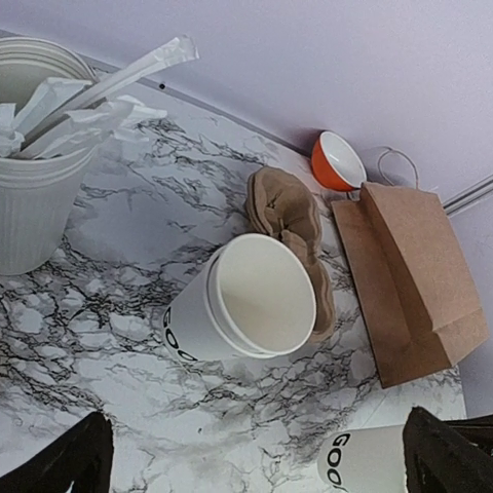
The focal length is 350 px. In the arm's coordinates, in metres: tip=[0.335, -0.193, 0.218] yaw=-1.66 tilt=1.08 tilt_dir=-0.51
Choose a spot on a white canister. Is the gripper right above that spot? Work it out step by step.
White canister: pixel (5, 175)
Spot straight below the gripper: (100, 422)
Gap right in the picture ~ -0.103 m
Gap up in the picture ~ 0.105 m
Picture right, in the arm's axes = (cos(yaw), sin(yaw)) = (cos(-1.66), sin(-1.66)) = (-0.089, -0.996)
Picture up, in the arm's axes = (-sin(yaw), cos(yaw)) = (0.996, -0.089)
Move = gap right * picture right + gap up * picture up = -0.103 * (-0.089, -0.996) + 0.105 * (0.996, -0.089) = (0.114, 0.093) m
Target = tip + move = (0.335, -0.193) + (0.114, 0.093) = (0.449, -0.100) m
Distance to move = sqrt(0.114**2 + 0.093**2) = 0.147 m
Lined up (within 0.02 m)? 0.147 >= 0.02, so no
